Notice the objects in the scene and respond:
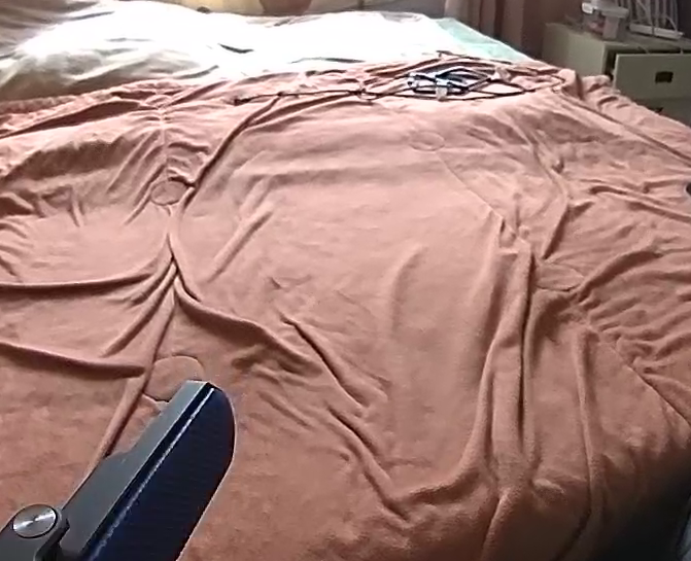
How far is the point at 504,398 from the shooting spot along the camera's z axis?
0.44 meters

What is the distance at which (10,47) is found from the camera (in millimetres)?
1188

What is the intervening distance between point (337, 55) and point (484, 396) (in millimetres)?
1042

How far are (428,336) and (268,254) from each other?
0.664 ft

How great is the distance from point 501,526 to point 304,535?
0.382 ft

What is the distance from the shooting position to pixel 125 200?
75.6 cm

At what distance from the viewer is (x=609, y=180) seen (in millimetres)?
740

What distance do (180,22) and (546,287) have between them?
123.3 centimetres

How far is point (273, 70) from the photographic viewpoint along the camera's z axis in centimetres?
121.1

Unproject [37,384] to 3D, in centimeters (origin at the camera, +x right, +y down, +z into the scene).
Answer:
(-25.3, 8.9, 46.8)

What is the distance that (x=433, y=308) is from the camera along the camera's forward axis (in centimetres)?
54.3

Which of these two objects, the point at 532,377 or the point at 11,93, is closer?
the point at 532,377

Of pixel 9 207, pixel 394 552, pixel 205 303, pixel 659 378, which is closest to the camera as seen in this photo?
pixel 394 552

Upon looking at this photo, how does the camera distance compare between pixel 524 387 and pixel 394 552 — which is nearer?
pixel 394 552

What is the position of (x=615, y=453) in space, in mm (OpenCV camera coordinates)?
(174, 121, 385)

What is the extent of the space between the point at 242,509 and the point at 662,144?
0.79 m

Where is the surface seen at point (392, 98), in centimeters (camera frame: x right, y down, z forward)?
(7.6, -30.8, 104.2)

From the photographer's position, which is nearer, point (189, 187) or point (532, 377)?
point (532, 377)

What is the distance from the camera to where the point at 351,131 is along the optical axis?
2.931 feet

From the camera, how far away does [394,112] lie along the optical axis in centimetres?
96.2

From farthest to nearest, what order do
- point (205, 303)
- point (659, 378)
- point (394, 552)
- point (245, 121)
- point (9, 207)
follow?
point (245, 121)
point (9, 207)
point (205, 303)
point (659, 378)
point (394, 552)

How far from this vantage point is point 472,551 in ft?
1.15

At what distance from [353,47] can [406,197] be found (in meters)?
0.78
